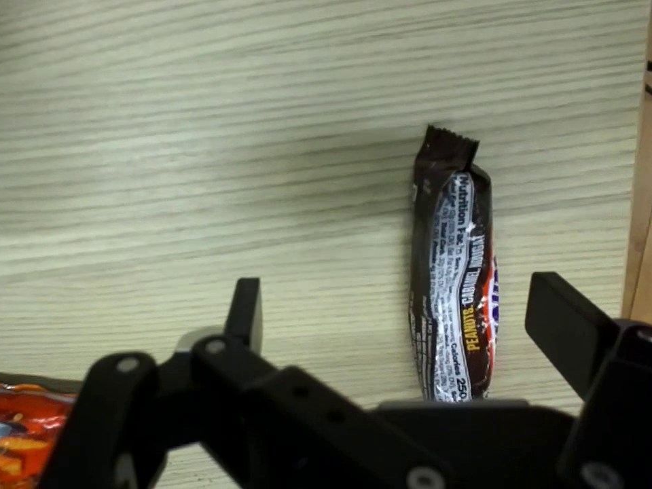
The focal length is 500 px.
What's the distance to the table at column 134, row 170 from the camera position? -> Estimated at 8.3 in.
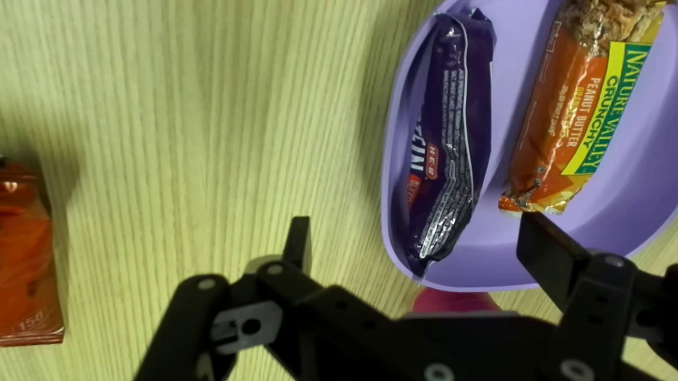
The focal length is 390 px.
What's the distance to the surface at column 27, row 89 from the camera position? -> Estimated at 7.1 in.
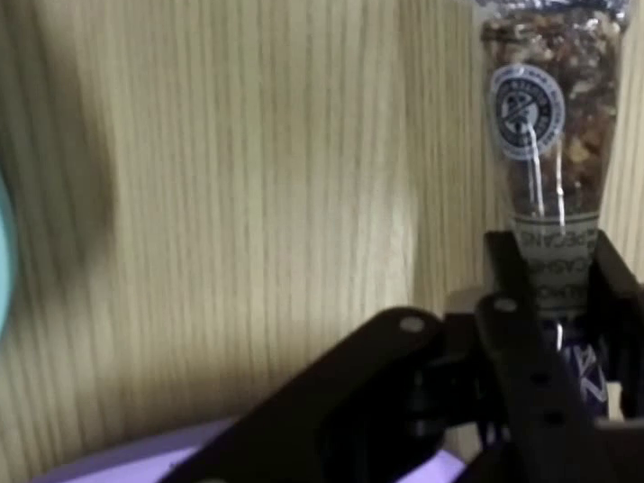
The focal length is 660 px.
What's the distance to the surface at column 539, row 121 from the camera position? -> Estimated at 5.5 in.
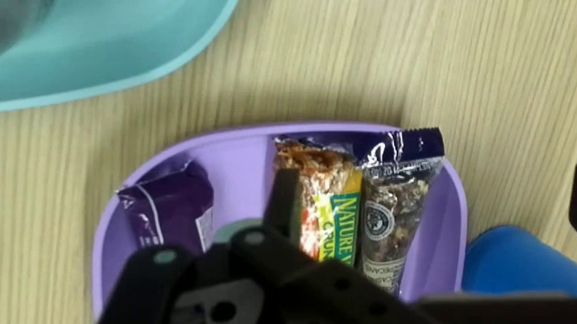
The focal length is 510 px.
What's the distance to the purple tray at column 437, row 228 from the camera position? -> Estimated at 11.3 in.
